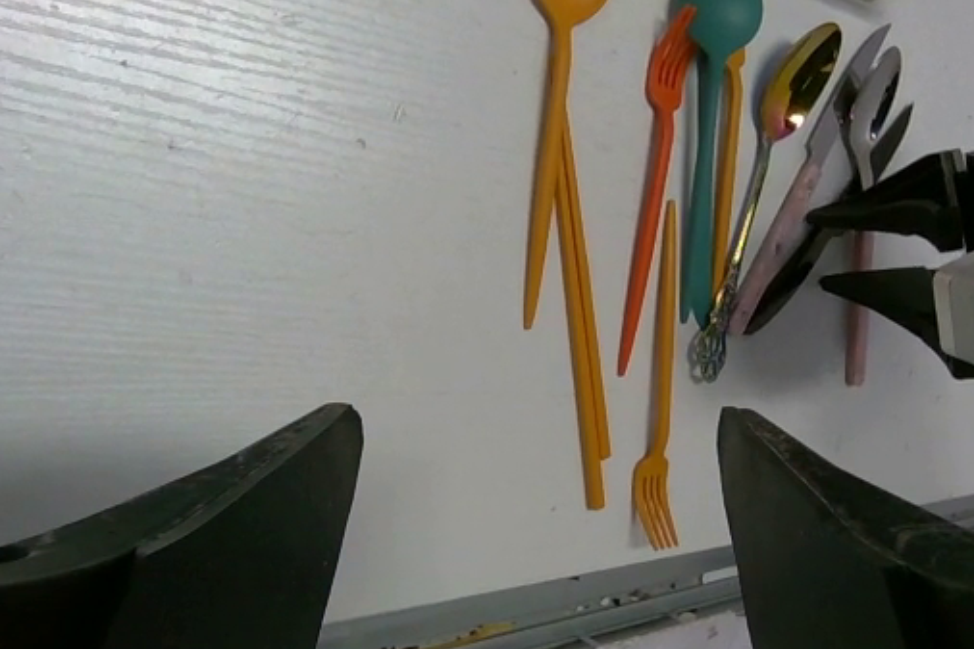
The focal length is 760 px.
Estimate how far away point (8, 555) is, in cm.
7.6
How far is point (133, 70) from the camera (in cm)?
23.5
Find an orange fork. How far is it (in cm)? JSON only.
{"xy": [674, 52], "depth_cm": 36.6}
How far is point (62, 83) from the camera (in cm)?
22.5
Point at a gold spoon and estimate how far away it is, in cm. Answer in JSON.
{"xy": [794, 91], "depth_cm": 40.4}
